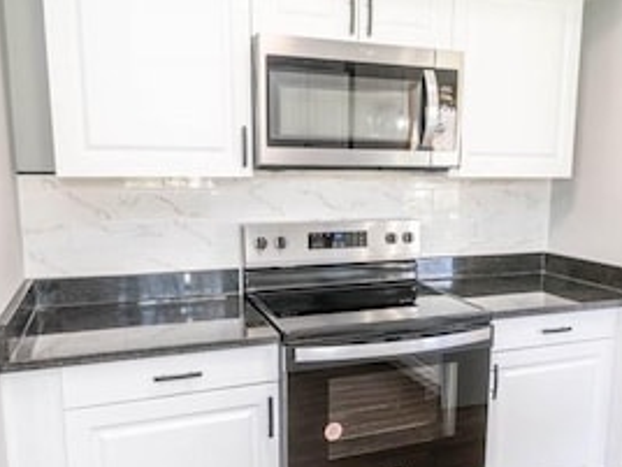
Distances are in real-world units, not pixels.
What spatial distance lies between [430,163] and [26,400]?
57.7 inches

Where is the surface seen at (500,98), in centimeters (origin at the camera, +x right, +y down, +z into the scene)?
(75, -52, 226)

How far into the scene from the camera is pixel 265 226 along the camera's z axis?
223 centimetres

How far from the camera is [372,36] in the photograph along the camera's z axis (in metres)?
2.04

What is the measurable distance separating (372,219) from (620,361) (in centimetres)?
117

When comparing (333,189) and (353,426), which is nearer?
(353,426)

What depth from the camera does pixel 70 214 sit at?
215 centimetres

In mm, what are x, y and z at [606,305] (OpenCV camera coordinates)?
(1159, 284, 2162)

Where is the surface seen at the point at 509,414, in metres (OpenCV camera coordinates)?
(0.76, 0.69, 2.11)

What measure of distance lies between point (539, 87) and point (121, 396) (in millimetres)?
1895

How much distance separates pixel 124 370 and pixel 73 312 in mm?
508

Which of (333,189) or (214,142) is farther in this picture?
(333,189)

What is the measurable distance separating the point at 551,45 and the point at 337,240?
1.15m

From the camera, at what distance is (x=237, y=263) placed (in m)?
2.30

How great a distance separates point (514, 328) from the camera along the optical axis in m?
2.08

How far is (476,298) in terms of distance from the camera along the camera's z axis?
2.25 metres

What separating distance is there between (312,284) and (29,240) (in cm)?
101

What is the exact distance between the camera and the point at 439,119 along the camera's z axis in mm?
2045

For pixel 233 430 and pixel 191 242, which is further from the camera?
pixel 191 242

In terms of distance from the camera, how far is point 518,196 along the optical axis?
2687mm

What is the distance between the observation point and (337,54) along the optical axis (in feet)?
6.34
